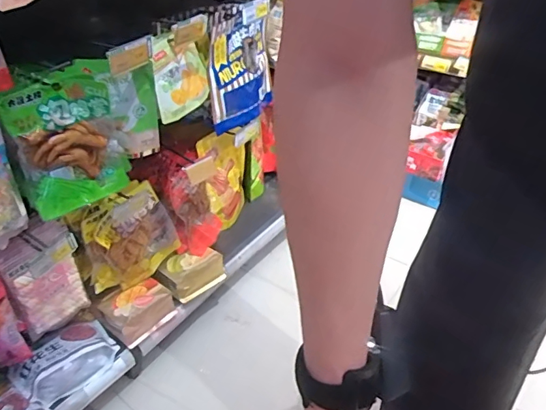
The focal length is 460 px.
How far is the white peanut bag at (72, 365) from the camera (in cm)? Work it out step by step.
Edge pixels: (26, 409), (111, 337)
Actual size ≈ 23.2 cm
Size in the image = √((111 - 26)² + (409 - 337)²) = 111 px
Depth = focal length × actual size / size in the image = 460 × 23.2 / 111 = 96.1 cm
